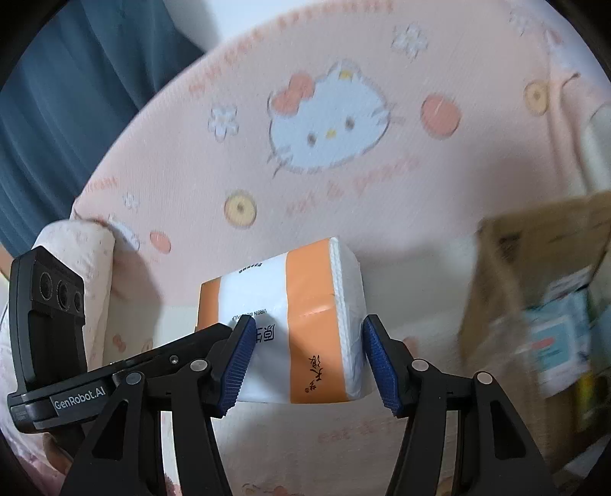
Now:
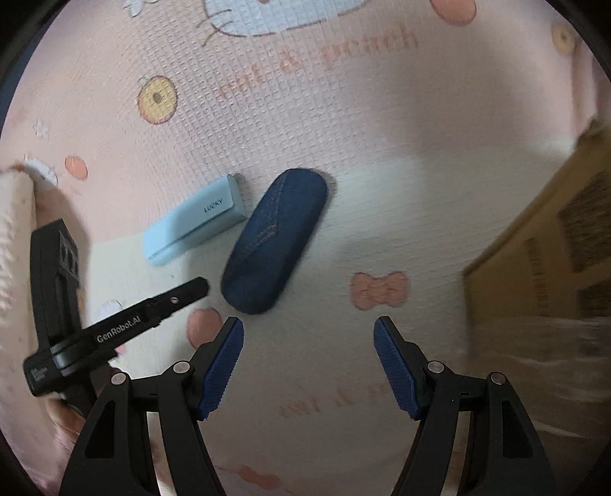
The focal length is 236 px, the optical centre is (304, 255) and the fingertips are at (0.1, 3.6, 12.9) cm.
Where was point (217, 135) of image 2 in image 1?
[285, 242]
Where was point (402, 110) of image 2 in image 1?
[412, 218]
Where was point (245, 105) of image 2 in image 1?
[304, 222]
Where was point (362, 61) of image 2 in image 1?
[382, 186]
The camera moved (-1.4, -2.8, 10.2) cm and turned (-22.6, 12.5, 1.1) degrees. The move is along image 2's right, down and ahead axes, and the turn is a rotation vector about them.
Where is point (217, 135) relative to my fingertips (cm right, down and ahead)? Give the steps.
Same point in image 1: (285, 242)
Lens distortion: too large to triangulate
Estimated depth: about 22.4 cm
Right of the camera: about -9.7 cm
Down from the camera: about -13.4 cm
From the fingertips = (right, down, depth) - fingertips = (-9.7, -13.4, 22.4) - (0.1, 3.6, 12.9) = (-9.8, -17.0, 9.5) cm
Between the fingers? no
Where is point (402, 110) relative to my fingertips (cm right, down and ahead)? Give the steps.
Same point in image 1: (412, 218)
Lens distortion: too large to triangulate
Estimated depth: about 19.7 cm
Right of the camera: about 10.2 cm
Down from the camera: about -15.2 cm
From the fingertips = (right, down, depth) - fingertips = (10.2, -15.2, 19.7) - (0.1, 3.6, 12.9) = (10.1, -18.8, 6.8) cm
Between the fingers? no
